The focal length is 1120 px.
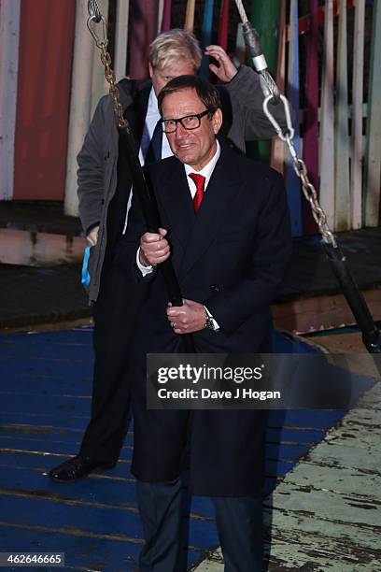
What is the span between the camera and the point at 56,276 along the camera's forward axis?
25.5 ft

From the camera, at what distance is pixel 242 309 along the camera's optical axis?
328 centimetres

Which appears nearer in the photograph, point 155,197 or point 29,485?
point 155,197

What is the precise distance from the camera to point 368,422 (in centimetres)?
529

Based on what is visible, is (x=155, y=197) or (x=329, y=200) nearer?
(x=155, y=197)

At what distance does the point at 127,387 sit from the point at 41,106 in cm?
493

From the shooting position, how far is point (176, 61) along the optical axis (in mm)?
4055

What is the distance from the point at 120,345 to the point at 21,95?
4896 mm

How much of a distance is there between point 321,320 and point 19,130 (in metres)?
3.00

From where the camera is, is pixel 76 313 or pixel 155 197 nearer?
pixel 155 197

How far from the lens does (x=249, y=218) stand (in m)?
3.31

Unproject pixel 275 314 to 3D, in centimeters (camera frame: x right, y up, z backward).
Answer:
(57, -19, -744)

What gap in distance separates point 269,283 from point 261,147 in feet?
18.8

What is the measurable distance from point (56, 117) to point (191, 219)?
237 inches

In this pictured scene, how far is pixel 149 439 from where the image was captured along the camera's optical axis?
10.9 ft

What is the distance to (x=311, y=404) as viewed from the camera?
5543 mm

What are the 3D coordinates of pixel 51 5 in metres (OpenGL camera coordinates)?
(-1.11, 2.24, -8.91)

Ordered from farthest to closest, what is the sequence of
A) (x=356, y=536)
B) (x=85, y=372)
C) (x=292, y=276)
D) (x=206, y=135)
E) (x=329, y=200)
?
1. (x=329, y=200)
2. (x=292, y=276)
3. (x=85, y=372)
4. (x=356, y=536)
5. (x=206, y=135)

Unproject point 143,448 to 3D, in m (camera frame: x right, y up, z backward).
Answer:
(-0.14, -0.48, -3.34)

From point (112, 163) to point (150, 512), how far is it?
5.19 feet

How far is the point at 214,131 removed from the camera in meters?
3.27

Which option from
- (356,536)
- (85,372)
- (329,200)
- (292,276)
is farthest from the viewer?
(329,200)

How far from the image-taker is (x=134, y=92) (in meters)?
4.48
